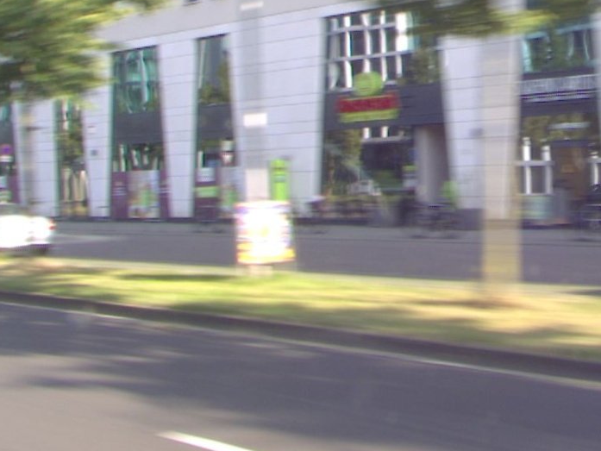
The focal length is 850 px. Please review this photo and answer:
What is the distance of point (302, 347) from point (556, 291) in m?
4.49

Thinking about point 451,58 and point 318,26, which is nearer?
point 451,58

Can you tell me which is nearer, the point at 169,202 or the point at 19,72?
the point at 19,72

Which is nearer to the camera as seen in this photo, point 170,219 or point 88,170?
point 170,219

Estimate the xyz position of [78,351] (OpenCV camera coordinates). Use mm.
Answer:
(-2114, 1196, 9261)

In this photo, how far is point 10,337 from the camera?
10.4 meters

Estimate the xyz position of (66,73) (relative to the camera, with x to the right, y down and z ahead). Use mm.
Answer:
(-3647, -2390, 14952)

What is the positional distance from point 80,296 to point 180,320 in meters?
2.47

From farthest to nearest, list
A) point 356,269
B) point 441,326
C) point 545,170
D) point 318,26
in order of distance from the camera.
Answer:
point 318,26 > point 545,170 > point 356,269 > point 441,326

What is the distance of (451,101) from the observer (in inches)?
1007

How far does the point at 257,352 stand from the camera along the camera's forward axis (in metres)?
8.88

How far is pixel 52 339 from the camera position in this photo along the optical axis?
33.2 feet

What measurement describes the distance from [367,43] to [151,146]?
1203cm

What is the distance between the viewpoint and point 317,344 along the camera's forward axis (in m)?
9.19

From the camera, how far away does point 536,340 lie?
7.78m

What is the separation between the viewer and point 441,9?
10.2m

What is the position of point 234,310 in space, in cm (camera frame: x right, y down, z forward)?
(-74, 97, 1061)

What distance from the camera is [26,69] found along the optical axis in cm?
1662

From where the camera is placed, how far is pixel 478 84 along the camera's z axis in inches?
979

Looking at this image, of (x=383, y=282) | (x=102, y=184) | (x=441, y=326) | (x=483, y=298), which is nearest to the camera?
(x=441, y=326)

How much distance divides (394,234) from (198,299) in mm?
13350

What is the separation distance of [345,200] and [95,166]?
40.9 feet

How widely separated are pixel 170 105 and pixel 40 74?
18.4 metres
